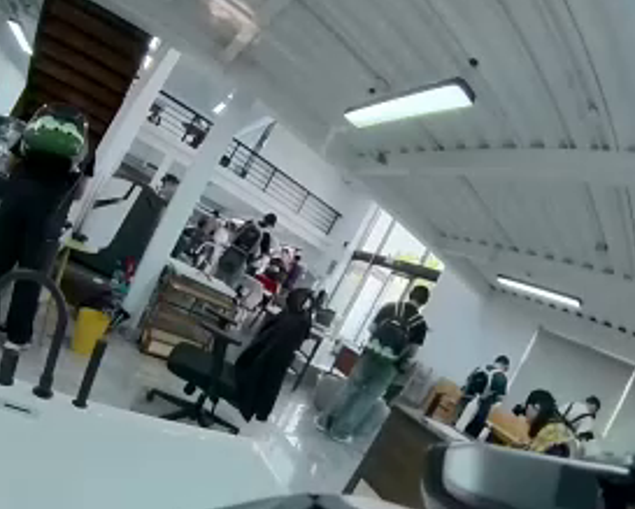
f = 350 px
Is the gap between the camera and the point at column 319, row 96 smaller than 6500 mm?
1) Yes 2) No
1) Yes
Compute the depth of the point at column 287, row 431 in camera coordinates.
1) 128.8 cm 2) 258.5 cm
2) 258.5 cm
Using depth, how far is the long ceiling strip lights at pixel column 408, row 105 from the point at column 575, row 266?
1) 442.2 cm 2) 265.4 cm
2) 265.4 cm
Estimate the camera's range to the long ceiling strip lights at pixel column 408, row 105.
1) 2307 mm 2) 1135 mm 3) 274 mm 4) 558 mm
1) 2307 mm
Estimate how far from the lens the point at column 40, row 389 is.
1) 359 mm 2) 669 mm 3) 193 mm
2) 669 mm
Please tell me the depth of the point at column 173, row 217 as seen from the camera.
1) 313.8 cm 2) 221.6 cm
1) 313.8 cm
